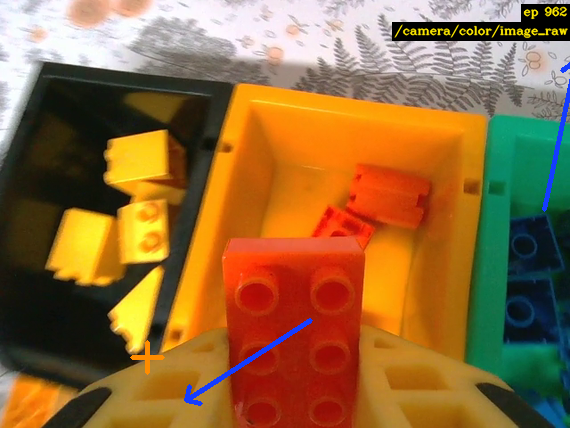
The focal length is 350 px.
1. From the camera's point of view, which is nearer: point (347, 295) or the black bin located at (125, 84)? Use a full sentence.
Of point (347, 295) and the black bin located at (125, 84), the shallower in depth is point (347, 295).
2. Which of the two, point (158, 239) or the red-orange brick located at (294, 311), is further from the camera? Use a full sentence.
Of point (158, 239) and the red-orange brick located at (294, 311), the more remote from the camera is point (158, 239).
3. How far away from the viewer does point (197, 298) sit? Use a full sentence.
Looking through the camera, point (197, 298) is about 6.0 inches away.
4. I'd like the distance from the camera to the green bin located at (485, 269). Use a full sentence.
From the viewpoint of this photo, the green bin located at (485, 269) is 5.4 inches away.
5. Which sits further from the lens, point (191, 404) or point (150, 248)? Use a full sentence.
Of point (150, 248) and point (191, 404), the more remote from the camera is point (150, 248).
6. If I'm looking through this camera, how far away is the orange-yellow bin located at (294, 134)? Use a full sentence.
The estimated depth of the orange-yellow bin located at (294, 134) from the camera is 7.5 inches.
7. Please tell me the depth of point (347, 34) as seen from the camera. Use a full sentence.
Point (347, 34) is at a depth of 10.3 inches.
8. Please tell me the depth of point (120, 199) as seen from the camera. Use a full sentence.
From where the picture was taken, point (120, 199) is about 10.0 inches away.
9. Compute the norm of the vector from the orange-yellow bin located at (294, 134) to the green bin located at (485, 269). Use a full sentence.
In the real scene, the orange-yellow bin located at (294, 134) and the green bin located at (485, 269) are separated by 4.5 inches, point to point.
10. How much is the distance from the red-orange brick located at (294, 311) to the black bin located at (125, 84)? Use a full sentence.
A straight line from the red-orange brick located at (294, 311) to the black bin located at (125, 84) would be 6.6 inches long.
